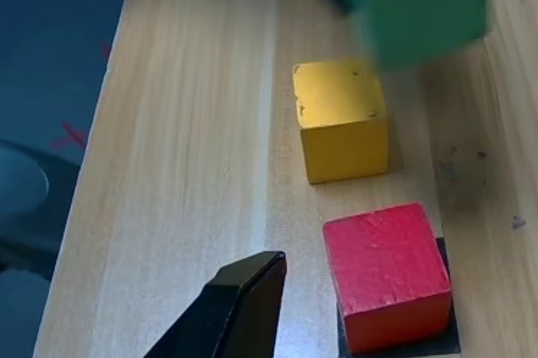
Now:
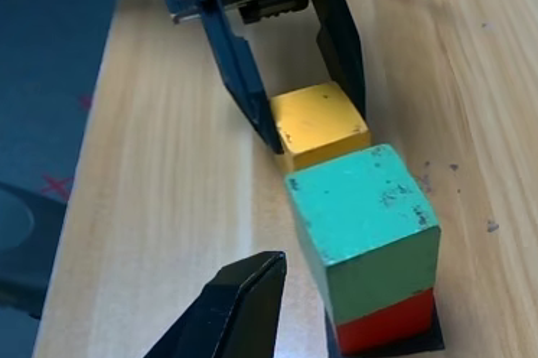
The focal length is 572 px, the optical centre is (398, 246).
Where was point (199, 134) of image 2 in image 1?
[216, 106]
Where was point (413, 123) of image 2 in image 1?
[440, 104]
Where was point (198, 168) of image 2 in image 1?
[213, 142]
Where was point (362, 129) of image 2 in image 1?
[382, 114]
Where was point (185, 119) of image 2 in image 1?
[201, 88]
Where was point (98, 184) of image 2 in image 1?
[110, 155]
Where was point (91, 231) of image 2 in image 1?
[101, 206]
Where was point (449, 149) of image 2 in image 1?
[477, 134]
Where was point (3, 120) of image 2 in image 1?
[26, 66]
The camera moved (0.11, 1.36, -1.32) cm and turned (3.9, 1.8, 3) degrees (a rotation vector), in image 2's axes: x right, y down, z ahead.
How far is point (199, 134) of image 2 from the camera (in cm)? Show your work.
Same point in image 1: (216, 106)
Lens distortion: small
With the camera's turn undone = (216, 106) rotated by (-3.9, -1.8, -3) degrees = (193, 155)
Parallax in y = 155 − 134 = 21 px
Pixels from centre = 155 − 246 = -91 px
Depth = (focal length × move down − pixels from centre × move ahead) / parallax = (572 × 1.36 − (-91) × (-1.32)) / 21 = (777.92 − 120.12) / 21 = 657.8 / 21 = 31.3 cm
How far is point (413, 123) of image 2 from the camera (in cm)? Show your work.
Same point in image 1: (440, 104)
Lens distortion: small
With the camera's turn undone = (440, 104) rotated by (-3.9, -1.8, -3) degrees = (415, 143)
Parallax in y = 143 − 123 = 20 px
Pixels from centre = 143 − 246 = -103 px
Depth = (focal length × move down − pixels from centre × move ahead) / parallax = (572 × 1.36 − (-103) × (-1.32)) / 20 = (777.92 − 135.96) / 20 = 641.96 / 20 = 32.1 cm
